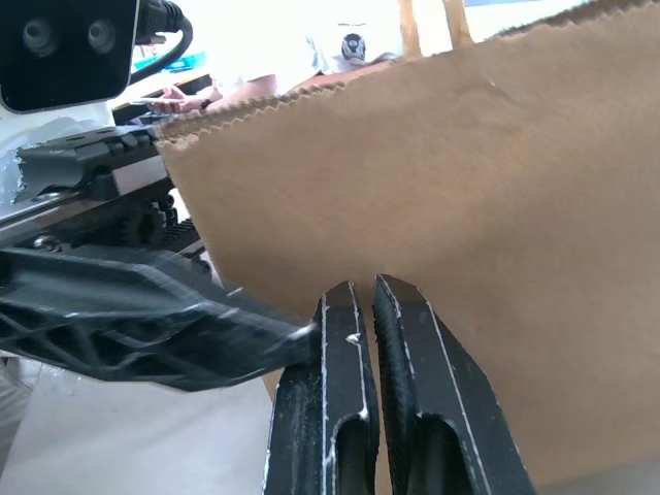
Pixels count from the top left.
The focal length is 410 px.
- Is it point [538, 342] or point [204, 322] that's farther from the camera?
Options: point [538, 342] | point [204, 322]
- point [538, 342]
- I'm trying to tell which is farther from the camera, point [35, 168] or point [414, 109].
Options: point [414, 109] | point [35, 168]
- point [35, 168]
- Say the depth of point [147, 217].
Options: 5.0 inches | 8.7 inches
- 5.0 inches
